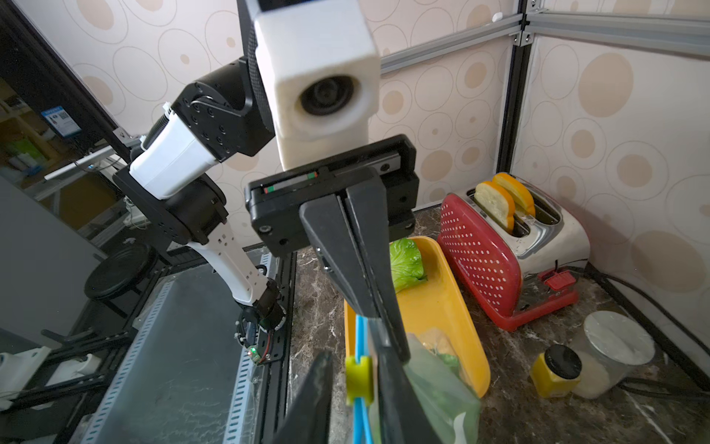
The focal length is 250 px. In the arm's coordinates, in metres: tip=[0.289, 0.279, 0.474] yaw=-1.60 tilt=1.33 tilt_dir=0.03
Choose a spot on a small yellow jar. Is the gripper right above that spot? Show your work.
Small yellow jar: pixel (555, 371)
Going straight down, the gripper lands at: (355, 362)
Offset right in the picture ≈ 0.223 m
Offset up in the picture ≈ 0.110 m (measured in the arm's xy plane; from this camera angle, the point appears below the landing spot)
Picture right, in the arm's axes = (cos(yaw), sin(yaw)) = (cos(-1.60), sin(-1.60)) = (-0.029, -1.000)
Picture up, in the arm's axes = (-sin(yaw), cos(yaw)) = (1.000, -0.029)
Move = offset right × picture right + offset up × picture up = 0.223 × (-0.029, -1.000) + 0.110 × (1.000, -0.029) = (0.104, -0.226) m
New position = tip + move = (0.289, 0.279) + (0.104, -0.226) = (0.393, 0.053) m
Distance to move = √(0.104² + (-0.226)²) = 0.249 m
Lined up (within 0.02 m)? 0.249 ≥ 0.02, so no
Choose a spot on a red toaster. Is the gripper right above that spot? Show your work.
Red toaster: pixel (499, 249)
Going straight down, the gripper lands at: (355, 362)
Offset right in the picture ≈ 0.194 m
Offset up in the picture ≈ 0.265 m
Picture right, in the arm's axes = (cos(yaw), sin(yaw)) = (cos(-1.60), sin(-1.60)) = (-0.029, -1.000)
Picture up, in the arm's axes = (-sin(yaw), cos(yaw)) = (1.000, -0.029)
Move = offset right × picture right + offset up × picture up = 0.194 × (-0.029, -1.000) + 0.265 × (1.000, -0.029) = (0.259, -0.202) m
New position = tip + move = (0.289, 0.279) + (0.259, -0.202) = (0.548, 0.077) m
Distance to move = √(0.259² + (-0.202)²) = 0.328 m
Lined up (within 0.02 m)? 0.328 ≥ 0.02, so no
